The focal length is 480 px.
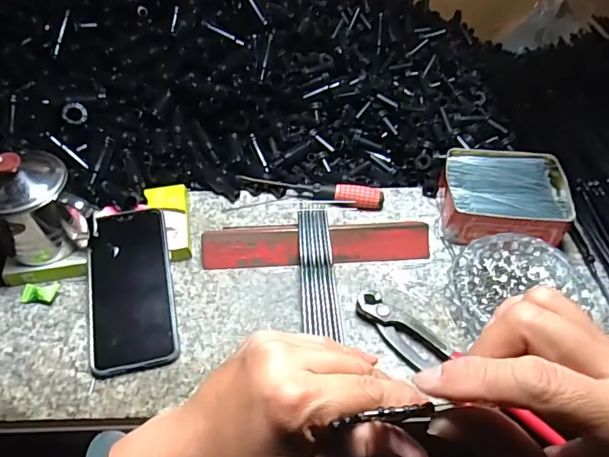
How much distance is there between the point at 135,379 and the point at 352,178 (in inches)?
12.18

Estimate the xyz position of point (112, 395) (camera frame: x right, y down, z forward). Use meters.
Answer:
(-0.163, 0.141, 0.405)

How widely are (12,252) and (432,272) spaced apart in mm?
420

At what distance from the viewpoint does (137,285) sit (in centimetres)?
45.3

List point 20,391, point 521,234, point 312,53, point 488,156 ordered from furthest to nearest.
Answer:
point 312,53 > point 488,156 > point 521,234 > point 20,391

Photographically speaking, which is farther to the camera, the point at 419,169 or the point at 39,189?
the point at 419,169

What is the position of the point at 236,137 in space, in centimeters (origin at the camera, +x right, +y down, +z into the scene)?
(-8.5, -11.5, 60.3)

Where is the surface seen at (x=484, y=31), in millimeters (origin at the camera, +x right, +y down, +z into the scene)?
(301, -328, 800)

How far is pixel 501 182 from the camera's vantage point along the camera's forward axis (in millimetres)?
523

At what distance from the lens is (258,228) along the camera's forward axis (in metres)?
0.528

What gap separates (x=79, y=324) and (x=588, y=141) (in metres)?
0.580

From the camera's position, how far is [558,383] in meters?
0.162

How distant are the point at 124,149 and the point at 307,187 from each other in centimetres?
21.0

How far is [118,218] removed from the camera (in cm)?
48.8

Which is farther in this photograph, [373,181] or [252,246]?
[373,181]

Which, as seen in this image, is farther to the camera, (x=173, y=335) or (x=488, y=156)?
(x=488, y=156)

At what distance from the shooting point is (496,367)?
172 mm

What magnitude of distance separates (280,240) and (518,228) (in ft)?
0.794

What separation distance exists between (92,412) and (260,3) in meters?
0.510

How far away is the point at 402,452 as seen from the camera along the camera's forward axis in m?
0.195

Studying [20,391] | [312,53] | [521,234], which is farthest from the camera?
[312,53]

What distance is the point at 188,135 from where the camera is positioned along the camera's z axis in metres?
0.605

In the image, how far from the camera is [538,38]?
76.1cm
